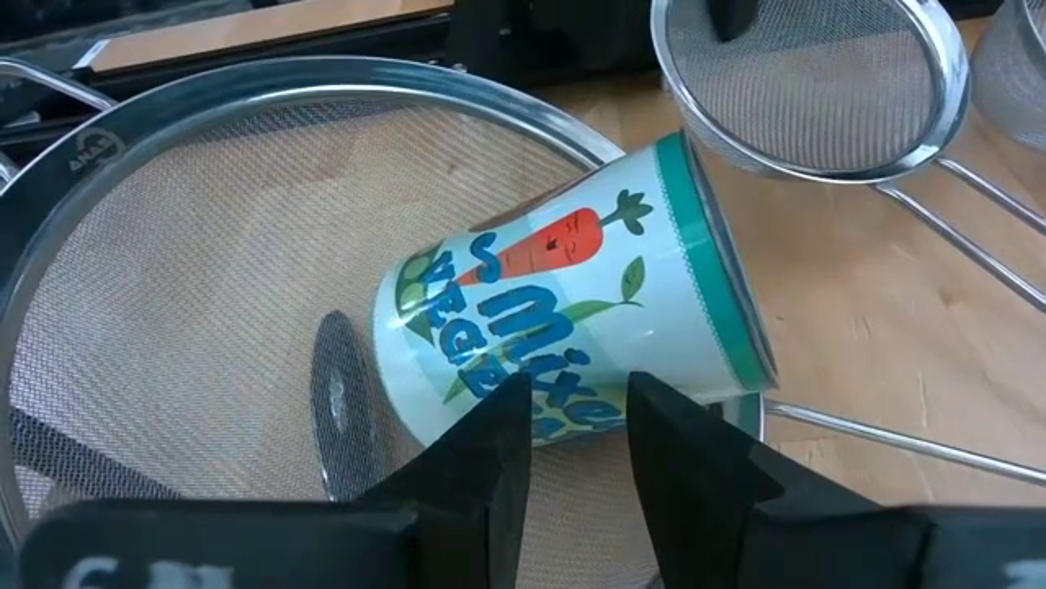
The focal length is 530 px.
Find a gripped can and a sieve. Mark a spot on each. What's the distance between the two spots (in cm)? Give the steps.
Gripped can: at (585, 292), depth ~ 11.4 cm
Sieve: at (826, 98), depth ~ 19.6 cm
Gap across the image ~ 12.3 cm
Depth gap = 19.6 - 11.4 = 8.2 cm
Distance = sqrt(gap across the image**2 + depth gap**2) = sqrt(12.3**2 + 8.2**2) = 14.8 cm
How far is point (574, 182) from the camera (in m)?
0.130
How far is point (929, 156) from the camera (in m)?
0.180
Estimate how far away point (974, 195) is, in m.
0.186
